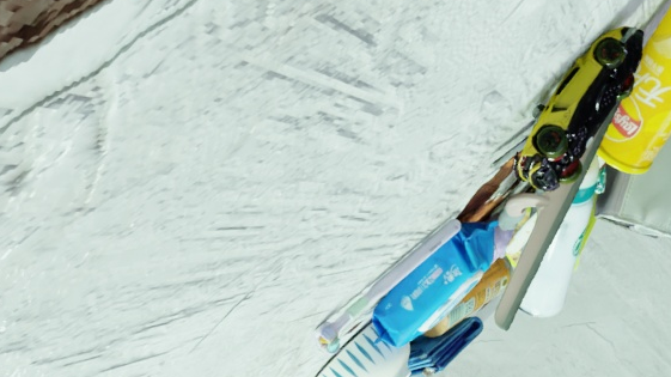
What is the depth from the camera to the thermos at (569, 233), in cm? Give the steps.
Edges: (604, 164), (529, 314)
True size parallel to the image plane ≈ 18.8 cm
Apparent size = √((604 - 529)² + (314 - 164)²) = 168 px
Focal length ≈ 1100 px
Depth = focal length · true size / apparent size = 1100 · 18.8 / 168 = 123.1 cm
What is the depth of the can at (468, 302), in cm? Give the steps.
Edges: (509, 261), (434, 337)
True size parallel to the image plane ≈ 12.2 cm
Apparent size = √((509 - 434)² + (337 - 261)²) = 107 px
Depth = focal length · true size / apparent size = 1100 · 12.2 / 107 = 125.4 cm
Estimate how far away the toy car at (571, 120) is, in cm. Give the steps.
Edges: (632, 28), (529, 188)
True size parallel to the image plane ≈ 15.4 cm
Apparent size = √((632 - 529)² + (188 - 28)²) = 190 px
Depth = focal length · true size / apparent size = 1100 · 15.4 / 190 = 89.2 cm
